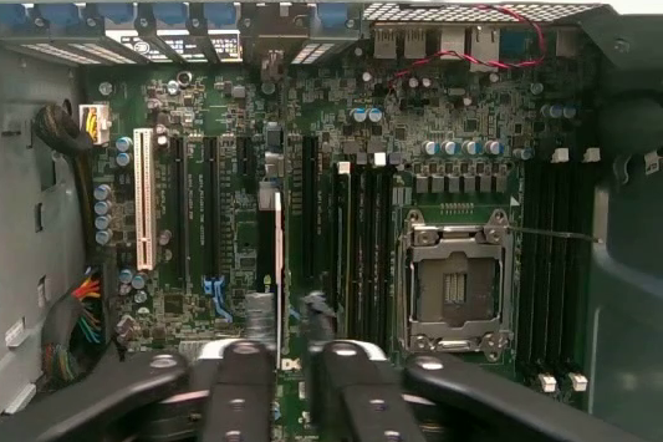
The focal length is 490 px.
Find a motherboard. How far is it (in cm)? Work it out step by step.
Position in the image: (407, 196)
Endpoints: (102, 256), (586, 223)
Apparent span = √((586 − 102)² + (256 − 223)²) = 485 px
Actual span ≈ 31.0 cm
Distance from the camera = focal length × actual span ÷ apparent span = 490 × 31.0 ÷ 485 = 31.3 cm
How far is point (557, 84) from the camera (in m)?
0.309
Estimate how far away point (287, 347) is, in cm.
31.5
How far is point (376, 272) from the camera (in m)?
0.313
